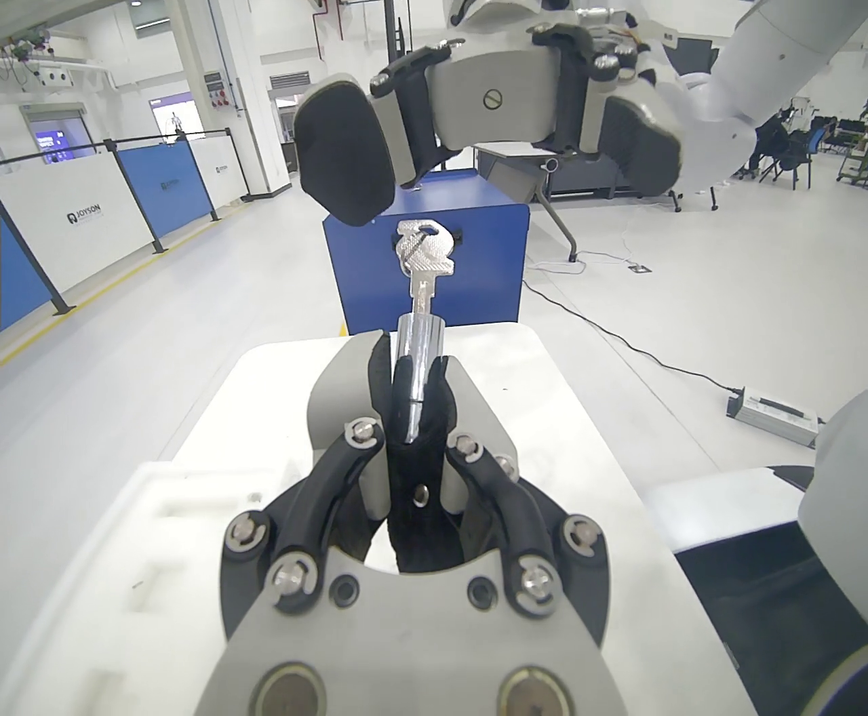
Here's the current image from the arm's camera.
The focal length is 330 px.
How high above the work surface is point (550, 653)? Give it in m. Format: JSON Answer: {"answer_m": 0.275}
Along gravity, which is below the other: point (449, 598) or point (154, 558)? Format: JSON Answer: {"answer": "point (154, 558)"}
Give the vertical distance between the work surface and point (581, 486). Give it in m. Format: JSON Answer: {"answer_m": 0.000}
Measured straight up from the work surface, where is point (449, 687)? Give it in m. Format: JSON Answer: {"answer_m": 0.276}
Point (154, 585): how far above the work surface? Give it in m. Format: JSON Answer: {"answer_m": 0.025}
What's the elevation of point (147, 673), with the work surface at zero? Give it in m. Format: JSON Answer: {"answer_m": 0.029}
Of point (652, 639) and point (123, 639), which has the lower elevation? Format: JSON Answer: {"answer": "point (652, 639)"}
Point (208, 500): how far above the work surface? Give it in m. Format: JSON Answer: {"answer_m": 0.028}
